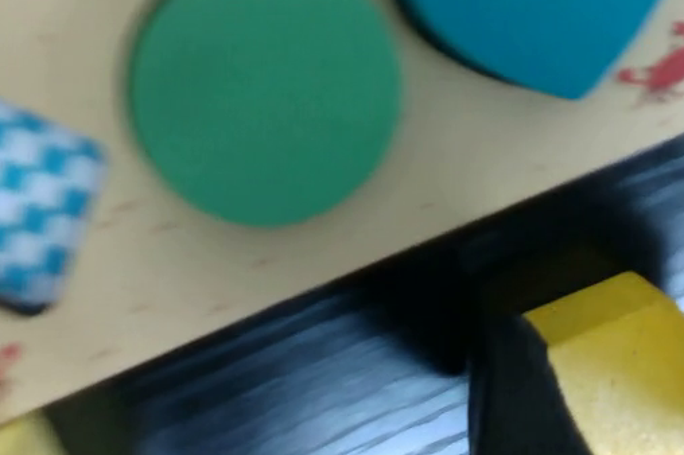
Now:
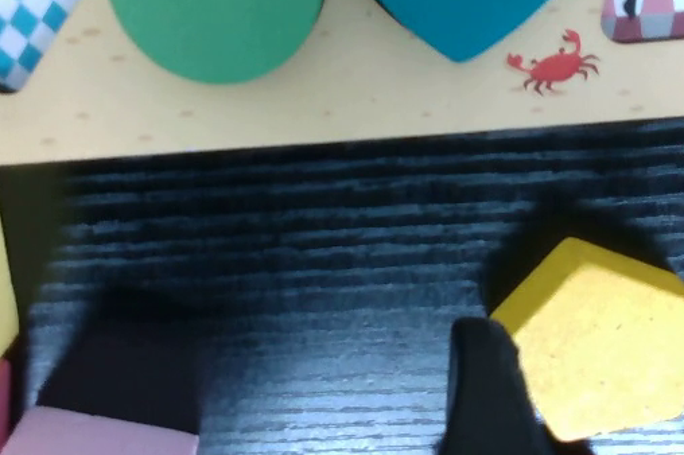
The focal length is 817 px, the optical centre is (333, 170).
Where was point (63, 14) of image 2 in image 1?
[84, 196]
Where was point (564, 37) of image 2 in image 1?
[673, 31]
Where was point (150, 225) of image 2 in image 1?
[248, 401]
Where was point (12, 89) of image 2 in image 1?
[42, 306]
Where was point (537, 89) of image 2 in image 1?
[660, 98]
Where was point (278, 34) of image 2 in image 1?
[361, 137]
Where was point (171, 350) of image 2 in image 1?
out of view
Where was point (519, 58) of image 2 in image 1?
[629, 71]
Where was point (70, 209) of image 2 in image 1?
[148, 416]
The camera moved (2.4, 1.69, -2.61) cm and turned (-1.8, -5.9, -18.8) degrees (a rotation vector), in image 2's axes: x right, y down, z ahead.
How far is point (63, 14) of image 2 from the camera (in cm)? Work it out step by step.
In image 1: (84, 196)
Lens distortion: small
Corrected for the turn = (84, 196) rotated by (1.8, 5.9, 18.8) degrees = (181, 104)
Disparity in x = 181 - 63 = 118 px
Pixels from centre = 181 - 333 = -152 px
Depth = (focal length * move right - pixels from centre * move ahead) / disparity = (817 * 2.4 - (-152) * (-2.61)) / 118 = (1960.8 - 396.72) / 118 = 1564.08 / 118 = 13.3 cm
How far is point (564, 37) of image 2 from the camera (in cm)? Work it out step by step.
In image 1: (673, 31)
Lens distortion: small
Corrected for the turn = (673, 31) rotated by (1.8, 5.9, 18.8) degrees = (810, 135)
Disparity in x = 810 - 564 = 246 px
Pixels from centre = 810 - 333 = 477 px
Depth = (focal length * move right - pixels from centre * move ahead) / disparity = (817 * 2.4 - 477 * (-2.61)) / 246 = (1960.8 - (-1244.97)) / 246 = 3205.77 / 246 = 13.0 cm
